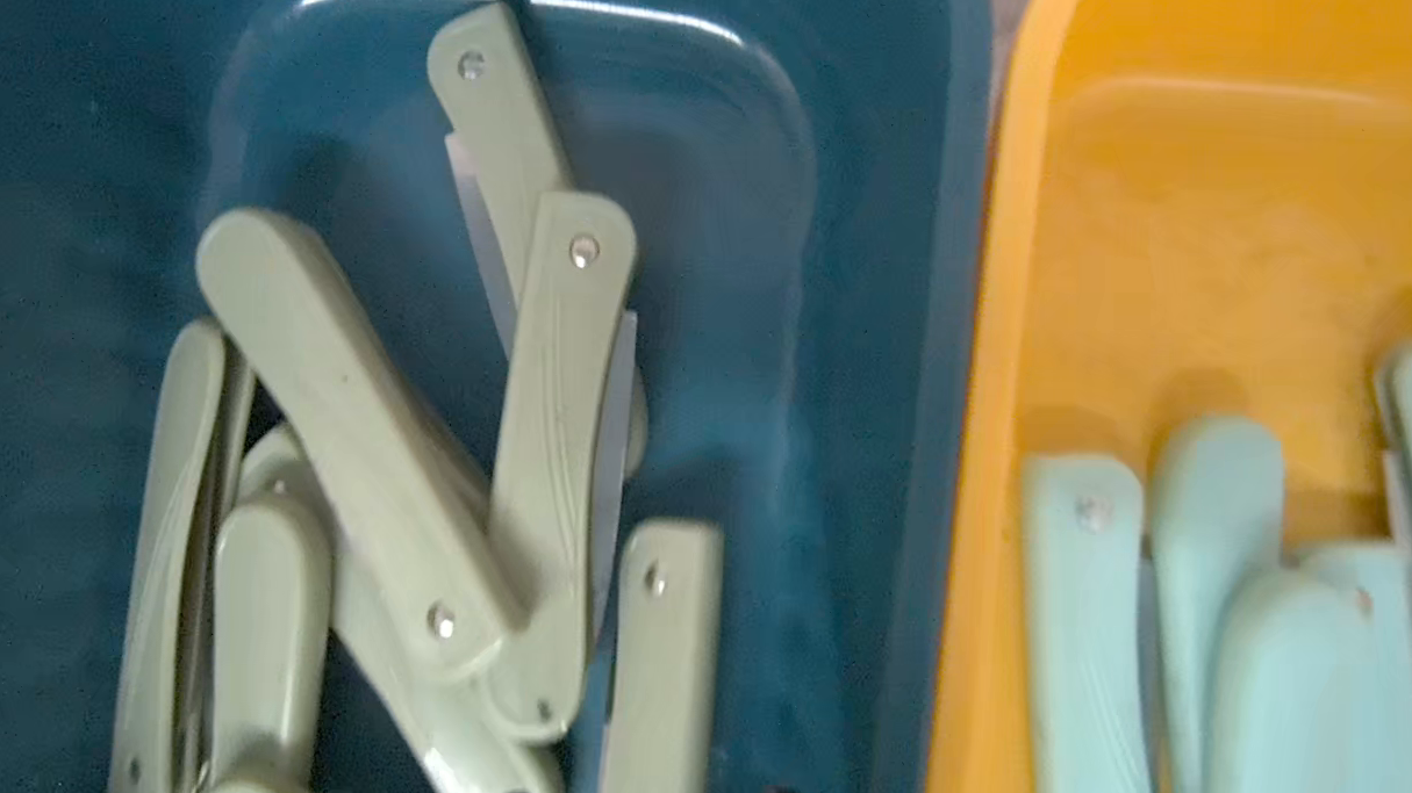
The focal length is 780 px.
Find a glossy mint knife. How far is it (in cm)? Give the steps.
Location: (276, 290)
Opposite edges: (232, 211), (488, 662)
Span in the image = √((488 − 232)² + (662 − 211)²) = 519 px
Physical span ≈ 9.5 cm
Distance from the camera = focal length × physical span ÷ span in the image = 780 × 9.5 ÷ 519 = 14.3 cm
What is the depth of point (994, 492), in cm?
10.2
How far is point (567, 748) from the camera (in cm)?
16.3
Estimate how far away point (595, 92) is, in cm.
17.0
